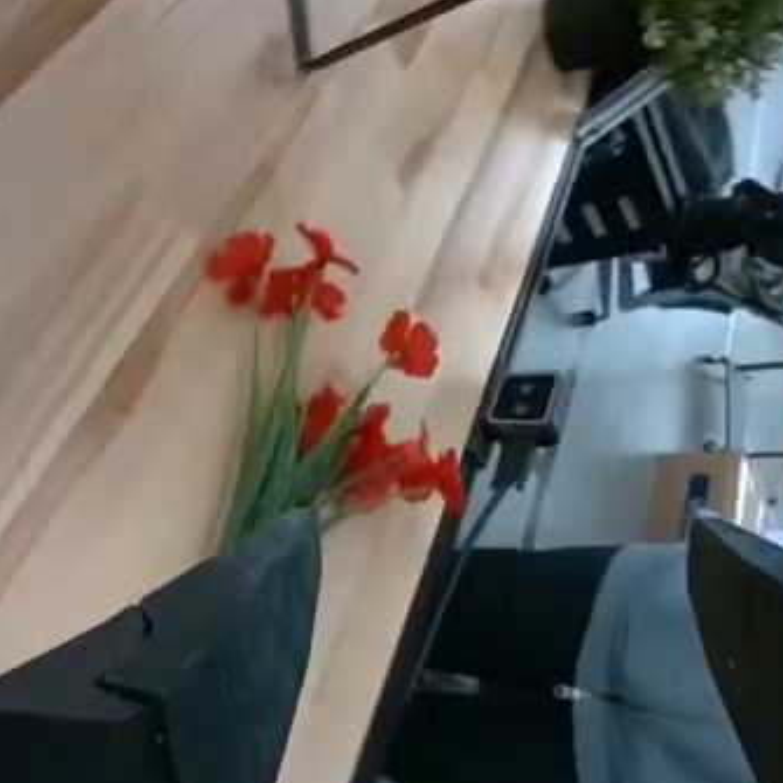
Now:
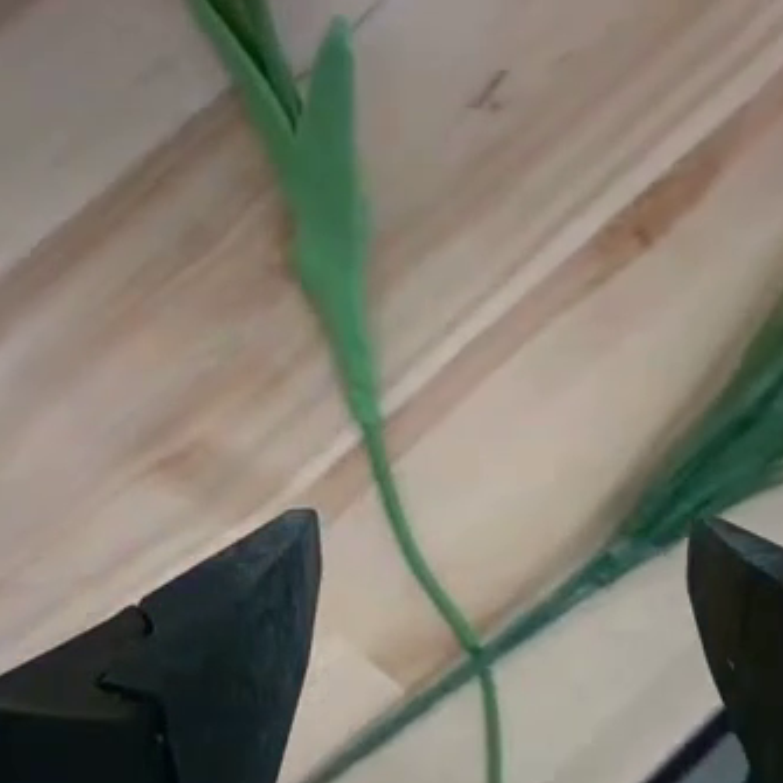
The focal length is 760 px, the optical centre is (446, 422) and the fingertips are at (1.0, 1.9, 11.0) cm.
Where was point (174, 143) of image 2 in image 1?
out of view
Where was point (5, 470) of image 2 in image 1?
out of view
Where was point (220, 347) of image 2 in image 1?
out of view
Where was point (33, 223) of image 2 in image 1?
out of view
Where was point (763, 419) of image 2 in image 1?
[264, 505]
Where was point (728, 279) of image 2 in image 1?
[201, 417]
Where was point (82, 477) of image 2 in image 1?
out of view
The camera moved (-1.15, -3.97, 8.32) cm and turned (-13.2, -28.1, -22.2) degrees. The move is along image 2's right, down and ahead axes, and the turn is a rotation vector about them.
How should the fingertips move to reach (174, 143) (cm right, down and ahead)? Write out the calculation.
Match in image 1: out of view, so can't triangulate
Depth by eye ≈ 16.0 cm
Right of the camera = (x − centre x) × depth / focal length = (174 − 446) × 16.0 / 760 = -5.7 cm
Down from the camera = (y − centre y) × depth / focal length = (143 − 422) × 16.0 / 760 = -5.9 cm
From the fingertips = (right, down, depth) − fingertips = (-5.7, -5.9, 16.0) − (1.0, 1.9, 11.0) = (-6.7, -7.8, 5.0) cm
Between the fingers? no
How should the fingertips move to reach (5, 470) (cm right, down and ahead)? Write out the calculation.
Match in image 1: out of view, so can't triangulate
Depth by eye ≈ 17.1 cm
Right of the camera = (x − centre x) × depth / focal length = (5 − 446) × 17.1 / 760 = -9.9 cm
Down from the camera = (y − centre y) × depth / focal length = (470 − 422) × 17.1 / 760 = 1.1 cm
From the fingertips = (right, down, depth) − fingertips = (-9.9, 1.1, 17.1) − (1.0, 1.9, 11.0) = (-10.9, -0.8, 6.1) cm
Between the fingers? no
